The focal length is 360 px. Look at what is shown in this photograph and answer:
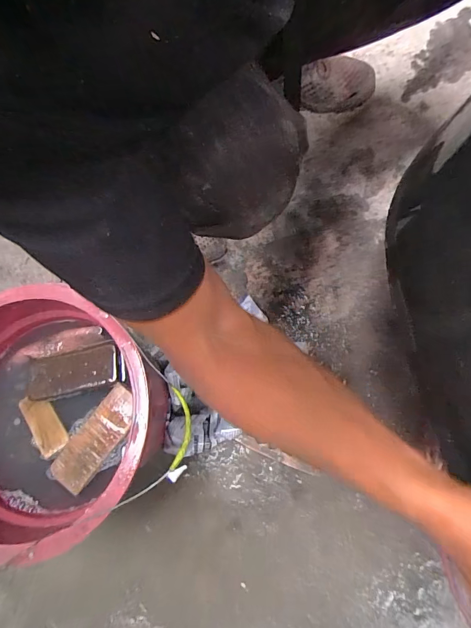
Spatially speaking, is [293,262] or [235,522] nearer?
[235,522]

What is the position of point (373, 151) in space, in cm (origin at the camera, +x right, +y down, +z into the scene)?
(24.1, -28.3, 63.2)

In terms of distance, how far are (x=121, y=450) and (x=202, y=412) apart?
0.147 meters

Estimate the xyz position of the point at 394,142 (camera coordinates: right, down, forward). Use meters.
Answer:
(0.274, -0.296, 0.625)

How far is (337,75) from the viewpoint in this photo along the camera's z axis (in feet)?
2.074

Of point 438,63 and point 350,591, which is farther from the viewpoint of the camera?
point 438,63

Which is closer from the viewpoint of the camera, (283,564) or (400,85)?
(283,564)

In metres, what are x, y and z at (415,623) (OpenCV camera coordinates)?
(0.239, 0.410, 0.481)

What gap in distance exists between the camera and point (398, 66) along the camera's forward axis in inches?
26.77

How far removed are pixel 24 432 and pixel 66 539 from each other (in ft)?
0.564

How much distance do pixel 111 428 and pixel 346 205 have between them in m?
0.508

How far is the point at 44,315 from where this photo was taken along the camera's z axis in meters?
0.456

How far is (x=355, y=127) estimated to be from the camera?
0.648 meters

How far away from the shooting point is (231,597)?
51.7 centimetres

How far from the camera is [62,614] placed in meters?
0.543

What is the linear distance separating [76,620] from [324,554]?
0.380 meters

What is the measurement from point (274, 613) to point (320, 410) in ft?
1.378

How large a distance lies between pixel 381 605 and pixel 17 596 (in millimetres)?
535

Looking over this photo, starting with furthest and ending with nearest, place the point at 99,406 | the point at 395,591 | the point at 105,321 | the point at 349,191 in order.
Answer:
the point at 349,191 > the point at 395,591 > the point at 99,406 > the point at 105,321

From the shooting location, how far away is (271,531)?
524mm

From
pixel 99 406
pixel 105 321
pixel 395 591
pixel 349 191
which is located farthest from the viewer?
pixel 349 191

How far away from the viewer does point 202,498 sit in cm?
55.0

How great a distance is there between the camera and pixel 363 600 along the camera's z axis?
489 mm
